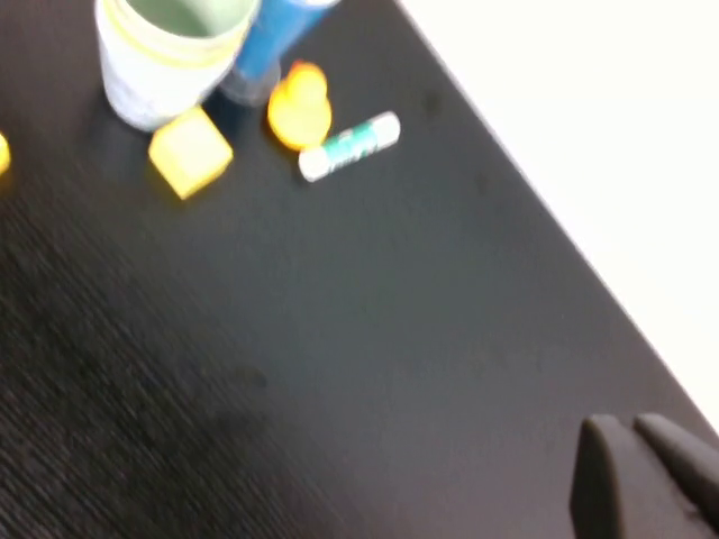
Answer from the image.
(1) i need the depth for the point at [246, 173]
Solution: ~47.4 centimetres.
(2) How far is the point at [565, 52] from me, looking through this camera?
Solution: ~53.9 centimetres.
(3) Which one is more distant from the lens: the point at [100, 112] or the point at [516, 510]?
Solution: The point at [516, 510].
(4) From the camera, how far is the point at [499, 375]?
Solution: ~54.2 centimetres.
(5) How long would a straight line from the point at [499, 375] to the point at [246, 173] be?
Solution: ~25.3 centimetres.
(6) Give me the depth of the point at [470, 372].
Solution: ~52.8 centimetres.
